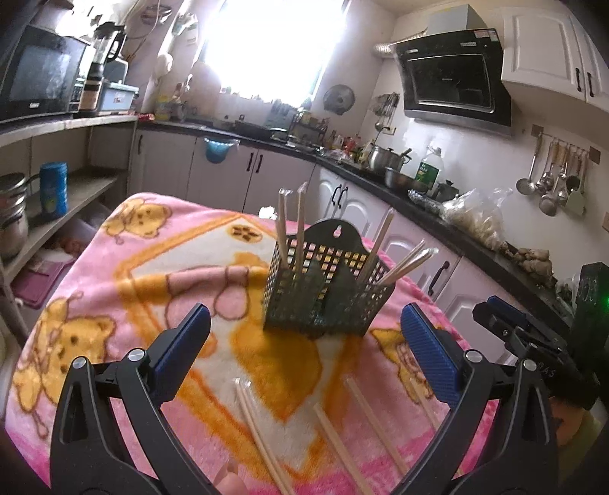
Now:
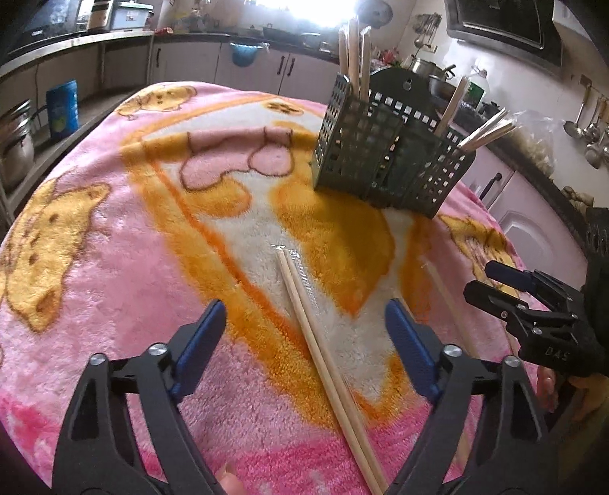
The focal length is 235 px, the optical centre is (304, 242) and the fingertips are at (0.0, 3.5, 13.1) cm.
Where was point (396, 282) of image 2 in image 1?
[319, 398]
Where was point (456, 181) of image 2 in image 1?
[380, 306]
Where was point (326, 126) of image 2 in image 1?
[269, 280]
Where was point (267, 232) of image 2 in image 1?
[228, 369]
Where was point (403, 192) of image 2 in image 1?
[334, 323]
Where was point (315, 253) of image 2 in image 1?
[260, 382]
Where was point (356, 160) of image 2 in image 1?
[294, 305]
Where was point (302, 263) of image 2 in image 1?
[251, 389]
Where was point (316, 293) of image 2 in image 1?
[260, 408]
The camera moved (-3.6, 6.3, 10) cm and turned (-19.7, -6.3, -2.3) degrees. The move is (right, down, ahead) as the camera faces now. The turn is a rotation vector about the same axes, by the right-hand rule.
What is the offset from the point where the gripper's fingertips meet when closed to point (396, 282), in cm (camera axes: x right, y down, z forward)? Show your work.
Same point in image 1: (319, 398)
Lens distortion: too large to triangulate
Estimated depth ≈ 18.5 cm
Right of the camera ≈ 7.8 cm
Down from the camera ≈ 3.3 cm
Offset = (right, down, depth) - fingertips = (7.8, 3.3, 18.5) - (0.0, 3.5, 13.1) = (7.8, -0.2, 5.4) cm
Would the fingertips close on that exact spot? no
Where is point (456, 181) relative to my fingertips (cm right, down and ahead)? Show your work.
Same point in image 1: (380, 306)
Lens distortion: too large to triangulate
Estimated depth ≈ 24.1 cm
Right of the camera ≈ 18.9 cm
Down from the camera ≈ -7.7 cm
Offset = (right, down, depth) - fingertips = (18.9, -7.7, 24.1) - (0.0, 3.5, 13.1) = (18.9, -11.2, 11.0) cm
Would the fingertips close on that exact spot? no
